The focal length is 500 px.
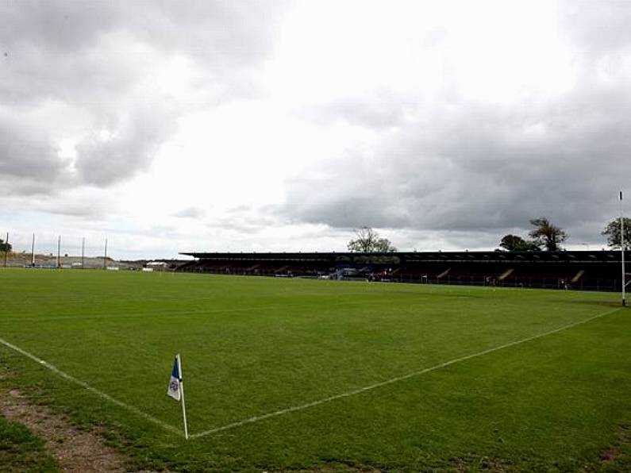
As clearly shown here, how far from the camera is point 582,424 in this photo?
7.72 m

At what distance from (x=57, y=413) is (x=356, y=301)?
26.6m

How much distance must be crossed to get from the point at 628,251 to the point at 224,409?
83.7 m

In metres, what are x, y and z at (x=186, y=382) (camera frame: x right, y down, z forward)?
(-2.45, 2.79, 9.49)

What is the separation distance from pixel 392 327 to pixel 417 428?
11707 mm

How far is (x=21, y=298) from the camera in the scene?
1014 inches

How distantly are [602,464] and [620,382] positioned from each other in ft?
17.2

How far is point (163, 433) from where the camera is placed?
22.2 feet

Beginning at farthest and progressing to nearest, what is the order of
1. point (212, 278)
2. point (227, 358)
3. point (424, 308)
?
1. point (212, 278)
2. point (424, 308)
3. point (227, 358)

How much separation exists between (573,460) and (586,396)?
3.57 metres

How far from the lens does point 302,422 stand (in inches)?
292

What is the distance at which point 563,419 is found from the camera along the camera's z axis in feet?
26.1

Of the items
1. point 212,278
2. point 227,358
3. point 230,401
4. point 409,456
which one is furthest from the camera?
point 212,278

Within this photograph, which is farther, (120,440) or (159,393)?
(159,393)

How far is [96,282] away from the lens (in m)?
46.9

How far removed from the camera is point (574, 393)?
9.60m

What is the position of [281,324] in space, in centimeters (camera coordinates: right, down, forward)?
(-128, 332, 1866)

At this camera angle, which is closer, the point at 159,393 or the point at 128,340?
the point at 159,393

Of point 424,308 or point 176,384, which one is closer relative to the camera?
point 176,384

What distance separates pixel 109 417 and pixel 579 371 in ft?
33.6

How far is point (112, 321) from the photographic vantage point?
17.8 m

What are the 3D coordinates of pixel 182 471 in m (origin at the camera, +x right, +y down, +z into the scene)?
(-1.52, 2.68, 5.68)

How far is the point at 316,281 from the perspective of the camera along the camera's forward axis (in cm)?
7650
